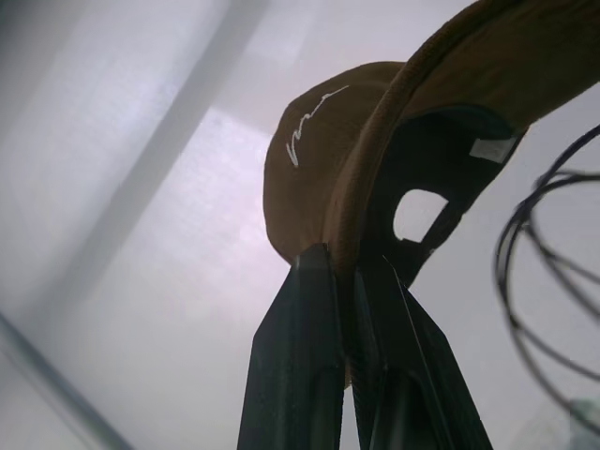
Operator: Is the spot at pixel (264, 39) less than 40 cm from the camera?
Robot: No.
Operator: Is the spot at pixel (220, 15) less than 90 cm from the camera?
Robot: Yes.
Operator: Is the spot at pixel (315, 294) less than 20 cm from the camera?
Robot: Yes.
Operator: Is the spot at pixel (129, 224) less than 45 cm from the camera?
Robot: No.
Operator: Is the spot at pixel (179, 266) less than 110 cm from the camera?
Robot: Yes.
Operator: Is the spot at pixel (10, 154) less than 200 cm from the camera?
Robot: Yes.
Operator: Please tell me the depth of the spot at pixel (181, 131) as seen from the camera.
Robot: 74.6 cm.
Operator: What distance separates the spot at pixel (220, 15) from the spot at pixel (264, 39)?
Robot: 11.7 cm.
